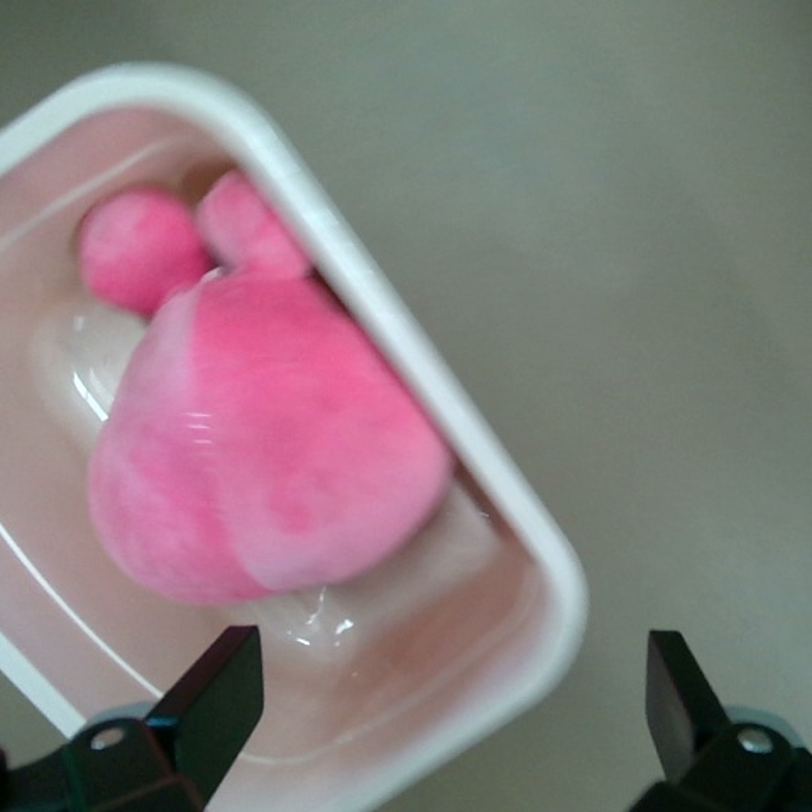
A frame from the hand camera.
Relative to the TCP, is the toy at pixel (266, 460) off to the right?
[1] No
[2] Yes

[1]

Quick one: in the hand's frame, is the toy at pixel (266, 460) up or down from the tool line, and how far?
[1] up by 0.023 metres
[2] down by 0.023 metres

[1]

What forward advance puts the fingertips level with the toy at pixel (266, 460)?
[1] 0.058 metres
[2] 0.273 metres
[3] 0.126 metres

[3]

